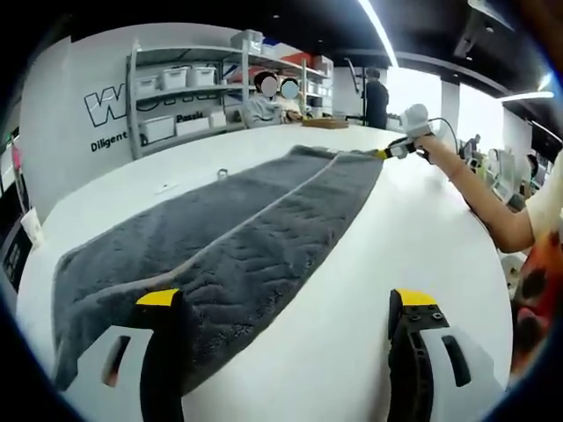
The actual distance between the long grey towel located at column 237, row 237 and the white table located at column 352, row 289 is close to 4.5 in.
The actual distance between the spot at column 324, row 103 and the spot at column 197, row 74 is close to 134.7 in.
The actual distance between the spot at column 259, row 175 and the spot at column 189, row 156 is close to 14.8 in.
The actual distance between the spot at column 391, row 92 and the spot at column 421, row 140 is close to 225.7 in.
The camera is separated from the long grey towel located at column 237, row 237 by 6.9 in.
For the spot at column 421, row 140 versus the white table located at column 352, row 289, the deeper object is the spot at column 421, row 140.
